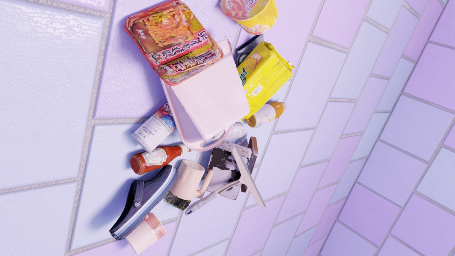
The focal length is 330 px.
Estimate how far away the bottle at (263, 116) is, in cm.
121.1
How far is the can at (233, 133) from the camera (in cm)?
108.5
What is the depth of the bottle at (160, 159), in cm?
93.8
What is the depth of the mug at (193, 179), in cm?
105.0
